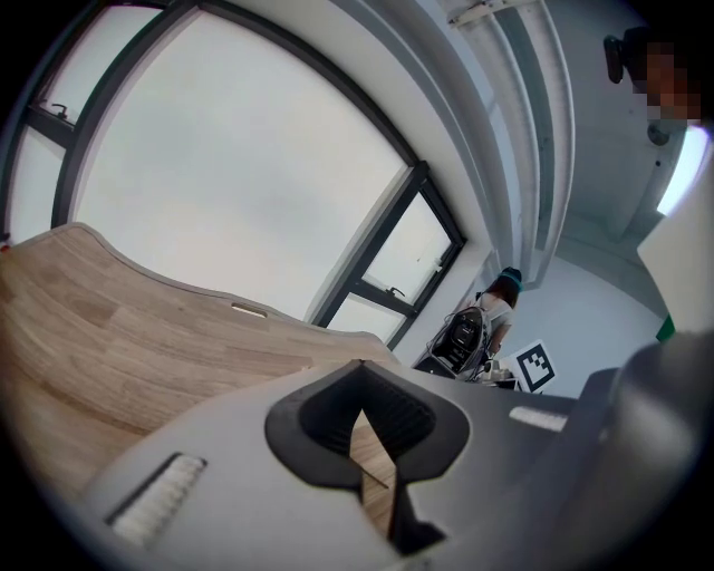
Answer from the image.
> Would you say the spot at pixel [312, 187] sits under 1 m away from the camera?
yes
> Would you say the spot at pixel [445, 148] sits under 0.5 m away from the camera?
no
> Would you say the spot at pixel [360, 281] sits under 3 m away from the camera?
yes
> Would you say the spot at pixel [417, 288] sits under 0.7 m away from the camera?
no
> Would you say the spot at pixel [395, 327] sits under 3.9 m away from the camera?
yes
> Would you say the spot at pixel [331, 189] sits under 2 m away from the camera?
yes
